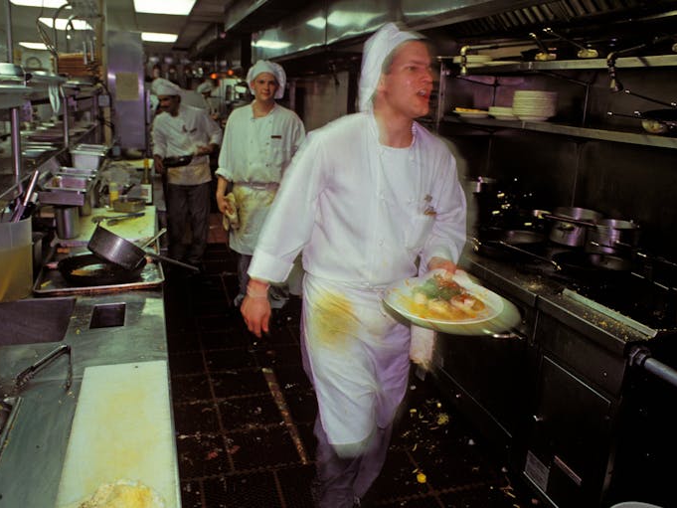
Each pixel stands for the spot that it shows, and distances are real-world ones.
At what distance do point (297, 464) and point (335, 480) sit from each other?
1.86 feet

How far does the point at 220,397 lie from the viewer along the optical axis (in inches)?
143

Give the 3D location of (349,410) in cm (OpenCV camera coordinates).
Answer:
(4, 63, 238)

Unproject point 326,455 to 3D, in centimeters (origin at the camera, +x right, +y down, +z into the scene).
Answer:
(-5, 85, 248)

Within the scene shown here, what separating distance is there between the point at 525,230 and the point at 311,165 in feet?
5.84

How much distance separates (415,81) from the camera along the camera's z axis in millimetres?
2377

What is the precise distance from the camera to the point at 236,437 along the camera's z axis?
3209mm

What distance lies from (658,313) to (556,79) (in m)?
1.99

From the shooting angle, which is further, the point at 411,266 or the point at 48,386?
the point at 411,266

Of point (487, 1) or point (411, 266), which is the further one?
point (487, 1)

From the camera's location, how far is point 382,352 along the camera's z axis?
8.28 ft

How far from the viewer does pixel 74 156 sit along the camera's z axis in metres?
4.94

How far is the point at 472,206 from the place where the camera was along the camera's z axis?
4.03 m

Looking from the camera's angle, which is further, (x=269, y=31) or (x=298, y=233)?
(x=269, y=31)

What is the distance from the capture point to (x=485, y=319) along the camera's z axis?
2297 mm

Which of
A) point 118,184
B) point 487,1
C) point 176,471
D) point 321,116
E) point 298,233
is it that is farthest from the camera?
point 321,116

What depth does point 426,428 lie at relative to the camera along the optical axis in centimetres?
340

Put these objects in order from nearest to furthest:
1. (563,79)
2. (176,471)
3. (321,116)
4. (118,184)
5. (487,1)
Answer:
(176,471)
(487,1)
(563,79)
(118,184)
(321,116)

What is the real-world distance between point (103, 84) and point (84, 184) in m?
4.57

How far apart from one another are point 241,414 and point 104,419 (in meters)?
1.90

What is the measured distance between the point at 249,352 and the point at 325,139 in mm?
2287

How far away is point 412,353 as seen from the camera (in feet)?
12.9

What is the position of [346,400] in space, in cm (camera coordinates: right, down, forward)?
(3, 59, 238)
